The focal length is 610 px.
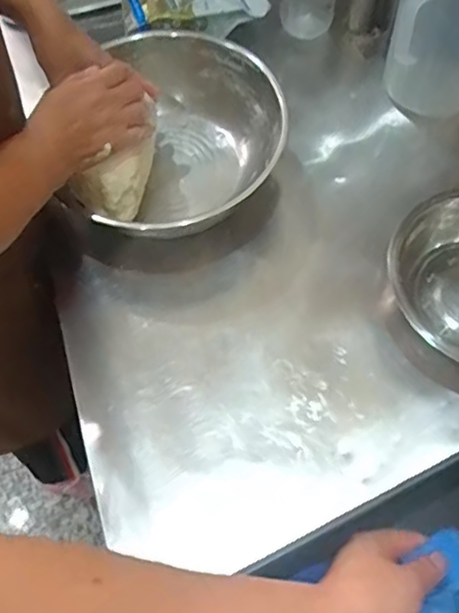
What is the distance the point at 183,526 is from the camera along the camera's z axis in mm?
554

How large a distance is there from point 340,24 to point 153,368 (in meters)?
0.548

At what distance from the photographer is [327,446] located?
588 mm

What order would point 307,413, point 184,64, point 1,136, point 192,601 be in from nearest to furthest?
1. point 192,601
2. point 1,136
3. point 307,413
4. point 184,64

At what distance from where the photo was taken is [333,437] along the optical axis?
592 mm

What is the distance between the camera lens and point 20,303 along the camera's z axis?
26.25 inches

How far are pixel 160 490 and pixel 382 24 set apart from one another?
651 mm

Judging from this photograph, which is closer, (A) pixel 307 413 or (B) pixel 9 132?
(B) pixel 9 132

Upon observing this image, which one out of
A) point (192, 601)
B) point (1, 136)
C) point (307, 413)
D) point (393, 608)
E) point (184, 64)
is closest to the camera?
point (192, 601)

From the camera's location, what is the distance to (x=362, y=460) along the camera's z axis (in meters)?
0.580

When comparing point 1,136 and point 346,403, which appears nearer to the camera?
point 1,136

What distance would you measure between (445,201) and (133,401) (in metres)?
0.371

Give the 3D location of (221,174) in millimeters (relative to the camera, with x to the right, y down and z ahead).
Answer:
(-10, -158, 715)

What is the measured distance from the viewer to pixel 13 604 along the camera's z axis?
0.279m

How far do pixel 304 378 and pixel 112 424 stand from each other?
7.55 inches

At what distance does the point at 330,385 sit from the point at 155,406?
0.172 m

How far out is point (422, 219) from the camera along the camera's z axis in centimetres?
62.4

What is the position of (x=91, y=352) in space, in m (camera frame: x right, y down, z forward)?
(-0.139, 0.046, 0.612)

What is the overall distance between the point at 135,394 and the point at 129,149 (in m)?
0.246

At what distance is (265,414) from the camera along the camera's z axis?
0.597 metres

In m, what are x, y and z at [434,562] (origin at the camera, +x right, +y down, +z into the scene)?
(0.144, 0.179, 0.452)

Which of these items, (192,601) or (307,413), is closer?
(192,601)

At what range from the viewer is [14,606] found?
0.280m
